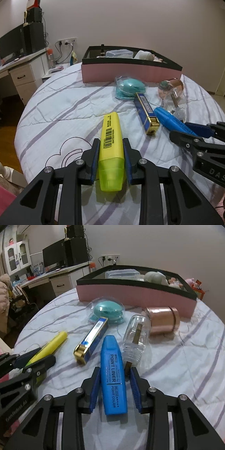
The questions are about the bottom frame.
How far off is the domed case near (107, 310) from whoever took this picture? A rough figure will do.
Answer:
17 cm
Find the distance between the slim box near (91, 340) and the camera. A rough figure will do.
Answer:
14 cm
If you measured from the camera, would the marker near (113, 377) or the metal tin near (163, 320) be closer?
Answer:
The marker
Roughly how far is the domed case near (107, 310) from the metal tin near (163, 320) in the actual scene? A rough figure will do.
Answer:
9 cm
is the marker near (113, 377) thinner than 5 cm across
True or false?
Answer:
True
